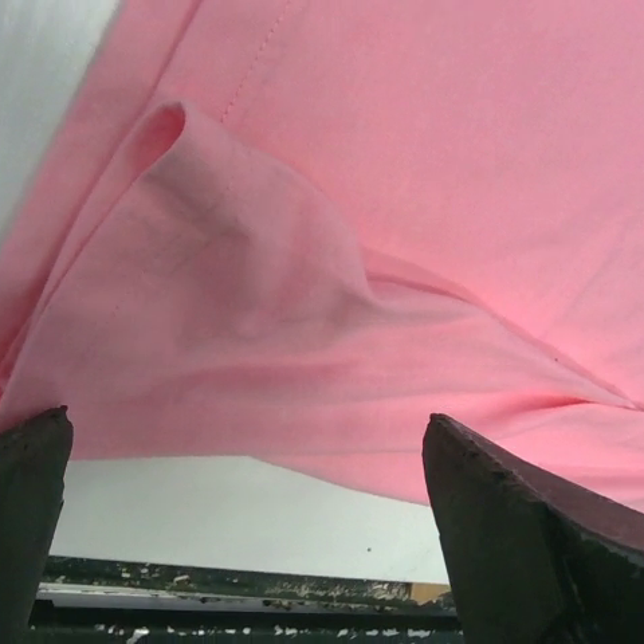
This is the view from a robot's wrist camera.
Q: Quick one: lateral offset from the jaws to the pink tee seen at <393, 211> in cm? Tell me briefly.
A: 4.4 cm to the right, more or less.
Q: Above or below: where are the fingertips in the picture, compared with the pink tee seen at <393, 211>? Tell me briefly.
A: The fingertips appear below the pink tee seen at <393, 211> in the picture.
